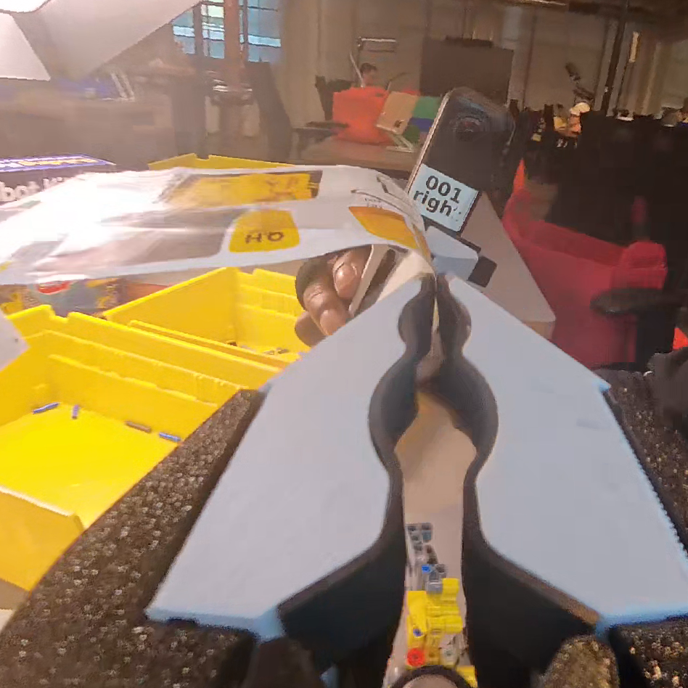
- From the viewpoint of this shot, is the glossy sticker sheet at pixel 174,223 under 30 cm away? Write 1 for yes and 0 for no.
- 1
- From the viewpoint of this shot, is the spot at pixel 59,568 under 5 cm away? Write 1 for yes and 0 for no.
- 0
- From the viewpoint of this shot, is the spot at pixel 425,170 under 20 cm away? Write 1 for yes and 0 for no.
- 0
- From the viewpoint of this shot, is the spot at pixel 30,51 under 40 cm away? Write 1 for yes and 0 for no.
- 0
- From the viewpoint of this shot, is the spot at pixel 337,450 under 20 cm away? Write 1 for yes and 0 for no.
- 1
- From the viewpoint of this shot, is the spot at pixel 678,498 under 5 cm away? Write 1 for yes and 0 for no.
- 0
